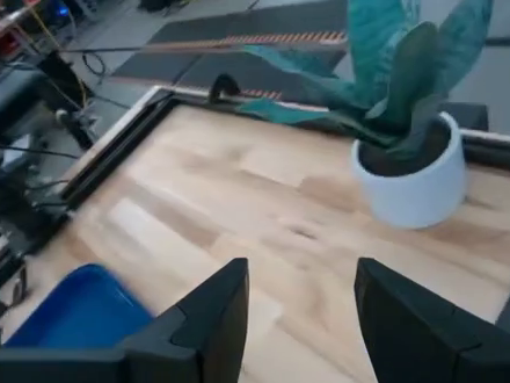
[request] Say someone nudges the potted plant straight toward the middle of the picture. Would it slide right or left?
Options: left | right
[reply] left
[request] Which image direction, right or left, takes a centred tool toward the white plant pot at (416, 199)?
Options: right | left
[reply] right
